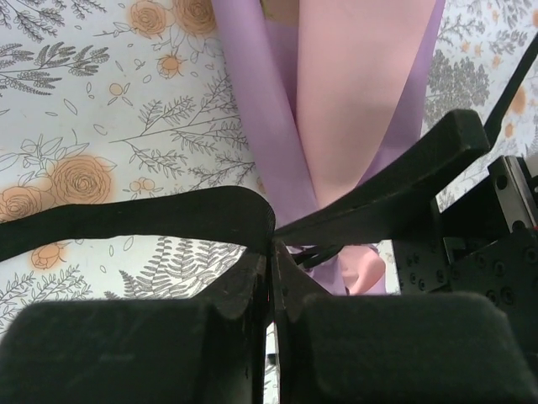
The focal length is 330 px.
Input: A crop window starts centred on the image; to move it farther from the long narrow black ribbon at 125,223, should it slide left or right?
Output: Right.
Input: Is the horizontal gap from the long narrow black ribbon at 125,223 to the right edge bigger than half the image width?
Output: Yes.
